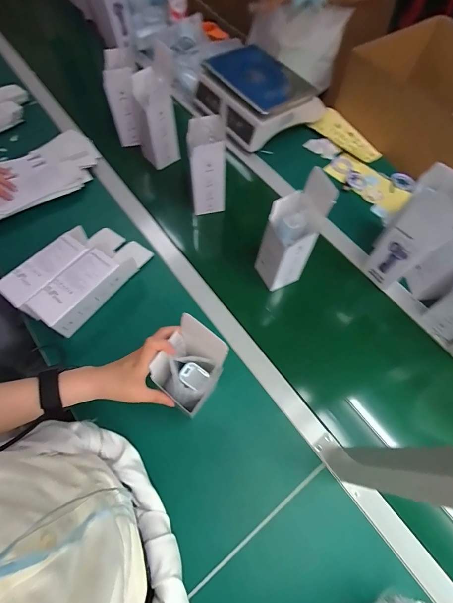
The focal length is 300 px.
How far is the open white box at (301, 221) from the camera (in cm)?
57.4
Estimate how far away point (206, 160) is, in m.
0.629
